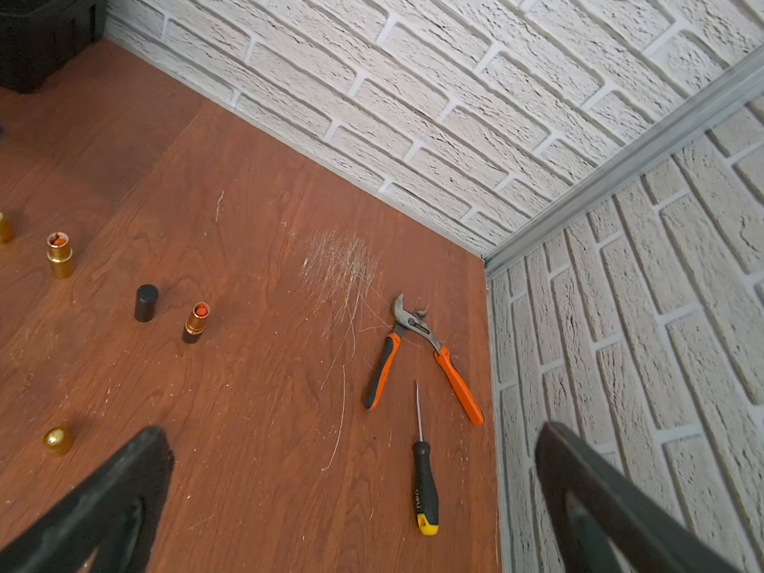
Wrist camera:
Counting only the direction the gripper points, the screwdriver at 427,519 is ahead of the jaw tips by 7.3 inches.
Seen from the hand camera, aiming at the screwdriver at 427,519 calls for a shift down.
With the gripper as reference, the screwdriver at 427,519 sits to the right.
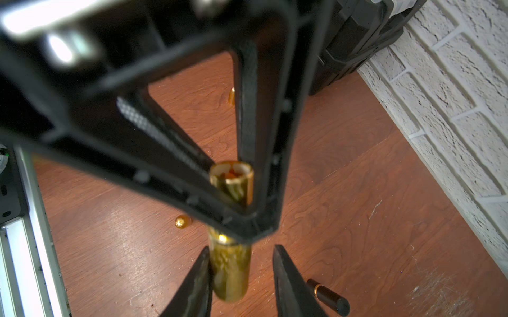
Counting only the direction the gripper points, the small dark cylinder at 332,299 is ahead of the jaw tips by 2.9 inches.
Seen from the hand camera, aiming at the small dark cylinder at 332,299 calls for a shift down.
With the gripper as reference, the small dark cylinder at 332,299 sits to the right.
